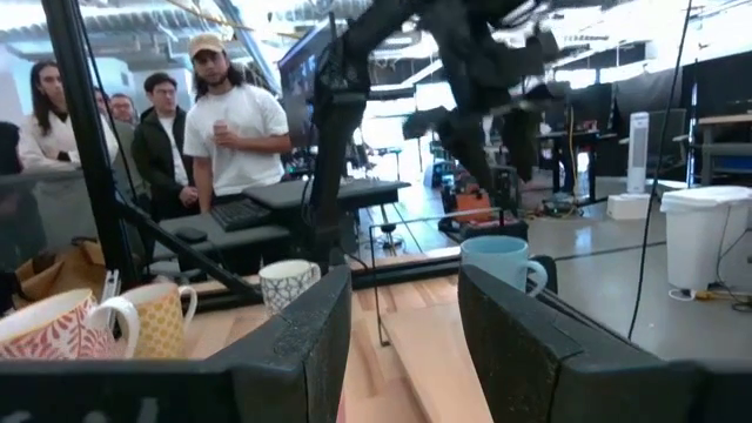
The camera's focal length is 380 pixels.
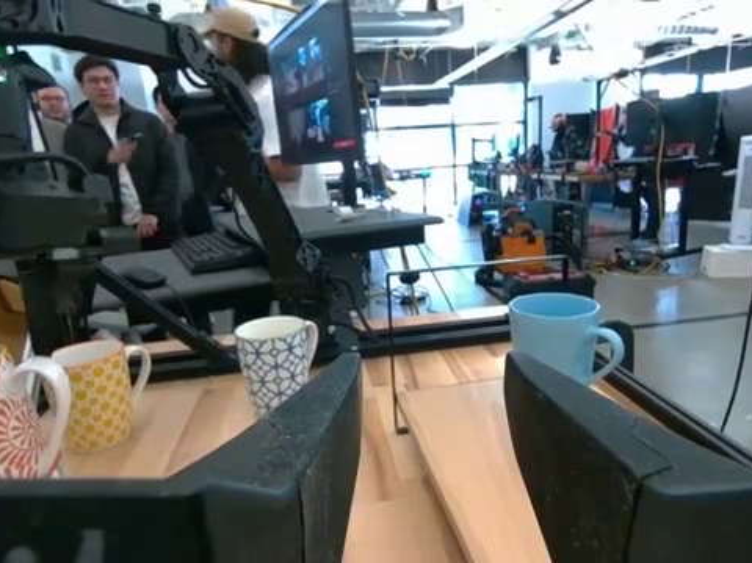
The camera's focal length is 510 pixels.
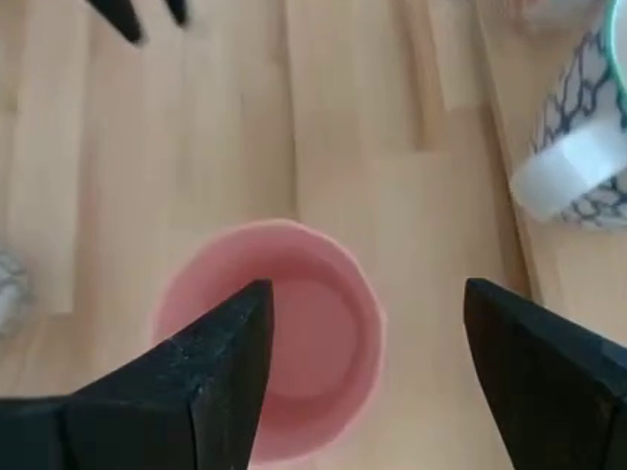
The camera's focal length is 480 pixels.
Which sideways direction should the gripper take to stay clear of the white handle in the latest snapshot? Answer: left
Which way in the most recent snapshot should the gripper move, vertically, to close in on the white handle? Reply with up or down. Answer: up
